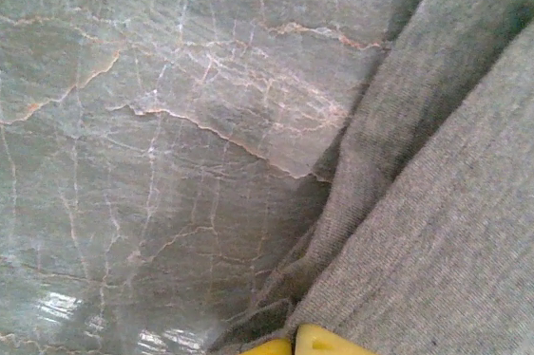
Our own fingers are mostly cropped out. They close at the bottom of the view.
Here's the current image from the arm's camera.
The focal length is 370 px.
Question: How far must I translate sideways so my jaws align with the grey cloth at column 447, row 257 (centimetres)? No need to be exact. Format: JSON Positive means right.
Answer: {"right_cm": 5}

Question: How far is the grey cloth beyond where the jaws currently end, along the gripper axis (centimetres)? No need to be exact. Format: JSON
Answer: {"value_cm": 3}

